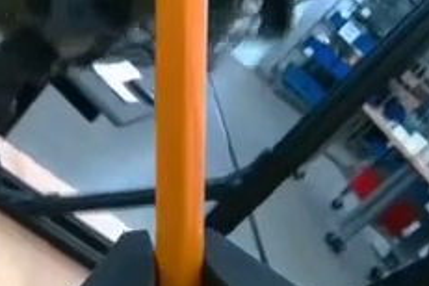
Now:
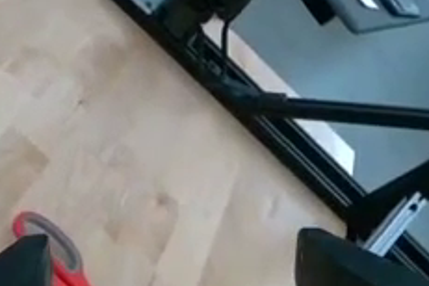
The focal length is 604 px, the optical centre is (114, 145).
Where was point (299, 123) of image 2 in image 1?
[80, 217]
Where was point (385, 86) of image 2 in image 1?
hidden
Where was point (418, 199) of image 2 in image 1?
hidden
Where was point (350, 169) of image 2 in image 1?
hidden
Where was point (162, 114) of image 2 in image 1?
out of view
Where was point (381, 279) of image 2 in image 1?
on the gripper
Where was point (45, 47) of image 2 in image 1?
out of view
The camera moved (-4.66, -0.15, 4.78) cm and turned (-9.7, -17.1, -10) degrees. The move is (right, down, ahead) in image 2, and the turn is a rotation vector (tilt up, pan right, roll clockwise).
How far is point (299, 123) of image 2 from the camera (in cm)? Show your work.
Match in image 1: (80, 217)
Lens distortion: small
Corrected for the turn = (80, 217) rotated by (9.7, 17.1, 10) degrees = (259, 124)
Parallax in x = 259 − 299 = -40 px
Pixels from centre = 259 − 114 = 145 px
Depth = (focal length × move right − pixels from centre × move ahead) / parallax = (604 × (-4.66) − 145 × 4.78) / (-40) = (-2814.64 − 693.1) / (-40) = -3507.74 / (-40) = 87.7 cm
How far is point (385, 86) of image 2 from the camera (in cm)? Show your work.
Match in image 1: hidden, so can't triangulate
Depth by eye ≈ 345.5 cm
